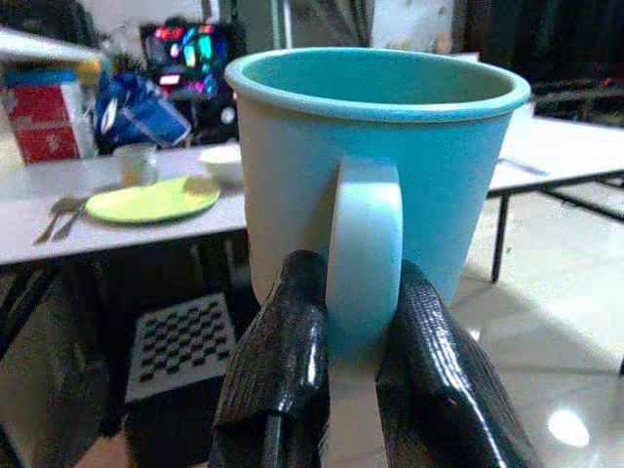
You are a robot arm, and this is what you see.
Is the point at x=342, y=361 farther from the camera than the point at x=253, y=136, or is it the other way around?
The point at x=253, y=136
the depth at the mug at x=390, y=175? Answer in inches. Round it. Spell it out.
Three inches
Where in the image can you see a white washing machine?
Not in view
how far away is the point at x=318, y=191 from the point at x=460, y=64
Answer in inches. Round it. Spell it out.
Three inches
